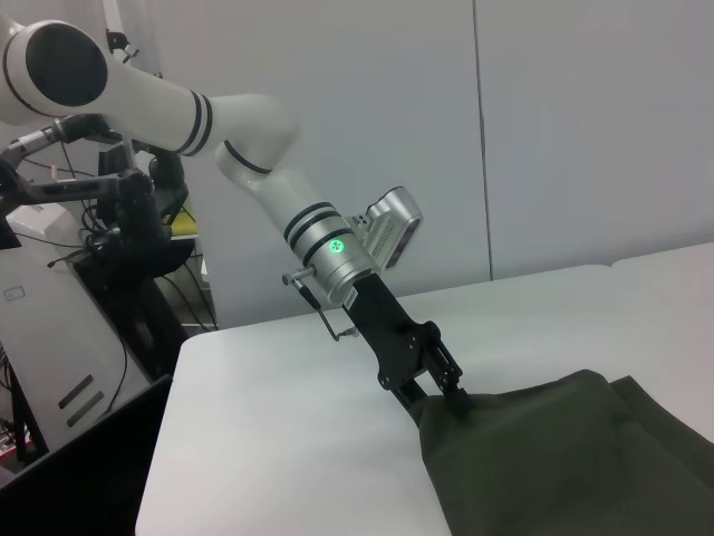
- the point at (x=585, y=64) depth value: 86.6 cm
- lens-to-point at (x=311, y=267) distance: 63.1 cm
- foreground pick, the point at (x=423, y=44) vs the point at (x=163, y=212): the point at (x=423, y=44)
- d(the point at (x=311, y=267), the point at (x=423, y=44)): 36.3 cm
